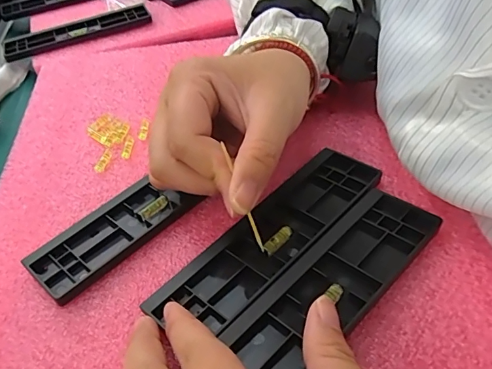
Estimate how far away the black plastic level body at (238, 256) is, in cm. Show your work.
Endpoints: (160, 325), (355, 160)
Actual size ~ 14.3 cm
Size in pixels = sqrt((355 - 160)**2 + (325 - 160)**2) = 255 px
Focal length ~ 440 px
Distance = focal length * actual size / size in pixels = 440 * 14.3 / 255 = 24.7 cm
